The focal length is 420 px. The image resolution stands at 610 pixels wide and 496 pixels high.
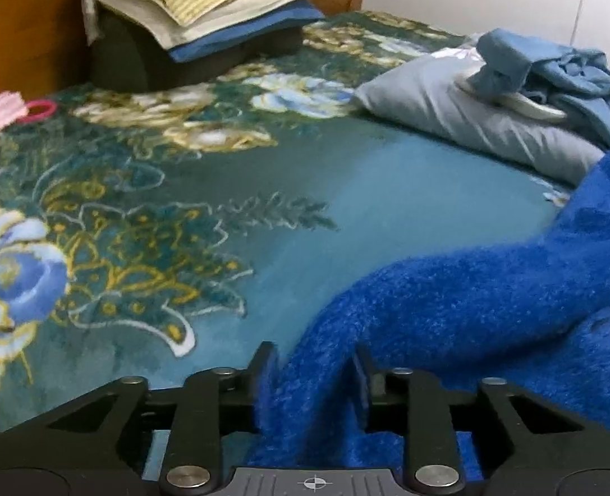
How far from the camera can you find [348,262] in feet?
1.000

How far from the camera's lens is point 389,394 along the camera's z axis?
9.8cm

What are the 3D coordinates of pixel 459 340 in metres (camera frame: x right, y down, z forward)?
(0.064, 0.038, 0.162)

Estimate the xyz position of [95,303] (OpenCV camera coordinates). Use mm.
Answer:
(-134, 35, 244)

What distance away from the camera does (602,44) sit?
1313mm

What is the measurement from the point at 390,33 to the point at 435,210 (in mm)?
1013

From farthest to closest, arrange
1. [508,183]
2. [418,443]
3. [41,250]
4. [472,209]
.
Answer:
[508,183] → [472,209] → [41,250] → [418,443]

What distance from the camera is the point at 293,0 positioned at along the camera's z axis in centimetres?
68.2

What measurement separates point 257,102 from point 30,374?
0.482 m

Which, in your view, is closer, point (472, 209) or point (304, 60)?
point (472, 209)

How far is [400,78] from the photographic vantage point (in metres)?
0.548

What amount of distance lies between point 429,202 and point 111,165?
0.319 m

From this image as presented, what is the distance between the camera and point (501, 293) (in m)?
0.169

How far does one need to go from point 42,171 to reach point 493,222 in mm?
454

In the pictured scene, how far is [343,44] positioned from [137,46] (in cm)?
57.2

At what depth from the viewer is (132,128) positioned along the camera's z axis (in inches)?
18.34

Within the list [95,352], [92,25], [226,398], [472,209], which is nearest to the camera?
[226,398]

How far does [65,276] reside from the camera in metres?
0.259

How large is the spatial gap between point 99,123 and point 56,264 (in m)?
0.277

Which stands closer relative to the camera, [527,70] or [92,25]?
[527,70]

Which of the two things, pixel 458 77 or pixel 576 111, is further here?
pixel 458 77

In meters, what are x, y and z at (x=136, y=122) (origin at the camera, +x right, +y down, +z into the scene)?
(-0.212, -0.158, 0.481)

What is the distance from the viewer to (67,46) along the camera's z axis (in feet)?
1.815
